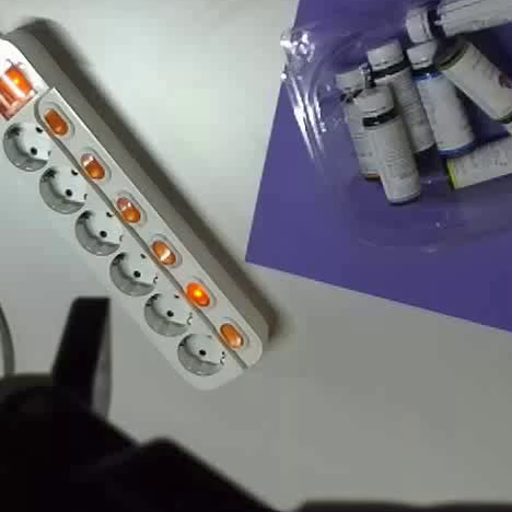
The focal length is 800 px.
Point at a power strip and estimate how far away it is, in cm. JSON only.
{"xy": [90, 189], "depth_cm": 60.3}
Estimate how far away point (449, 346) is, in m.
0.618
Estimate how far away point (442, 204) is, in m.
0.567
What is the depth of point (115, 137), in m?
0.613
